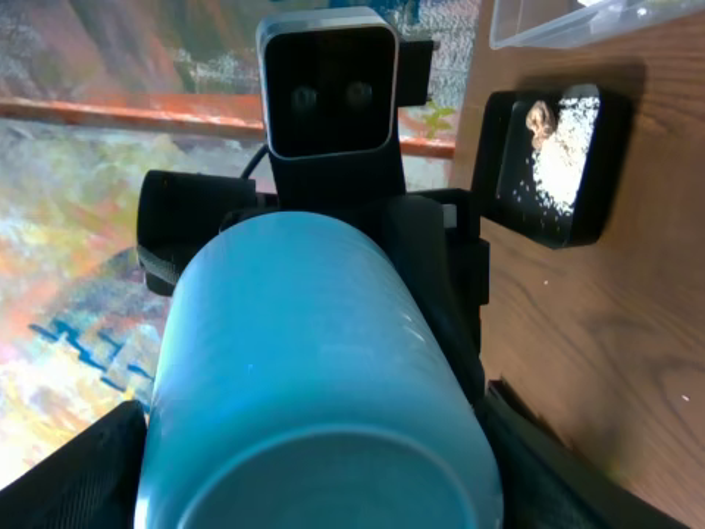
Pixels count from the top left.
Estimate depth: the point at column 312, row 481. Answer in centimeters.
6.7 centimeters

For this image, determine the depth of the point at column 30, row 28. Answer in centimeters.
78.7 centimeters

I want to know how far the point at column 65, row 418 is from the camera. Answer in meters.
1.070 meters

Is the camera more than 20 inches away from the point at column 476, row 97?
Yes

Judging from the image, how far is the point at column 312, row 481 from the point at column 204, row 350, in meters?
0.029 meters

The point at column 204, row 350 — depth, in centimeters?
8.2 centimeters

